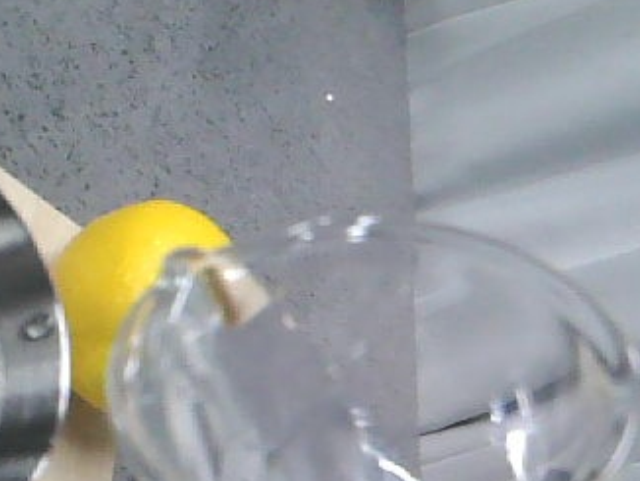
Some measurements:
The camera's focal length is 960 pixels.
**I'd like the distance from the camera to pixel (603, 277). Report lengths in millimeters. Leave out the unit.**
646

**When you look at this photo, can you tell me which of the two, pixel (291, 320) or pixel (419, 2), is positioned farther away from the camera that took it?**
pixel (419, 2)

**Compare pixel (525, 407) with pixel (591, 134): which one is closer to the camera?**
pixel (525, 407)

**What's the z-distance of pixel (362, 4) from the camera? Report lengths in millimeters. Leave out the unit.**
775

**What depth would a depth sensor at the camera report for pixel (415, 53)? Report lengths in millimeters. Leave out the unit.**
838

**Find the real distance, not the image one, between pixel (525, 407) and pixel (362, 4). Report lengths in millimeters. Leave out the unit.**
680

**Determine the distance from pixel (415, 53) to pixel (591, 134). Report lengths in millimeters. Leave out the unit.**
187

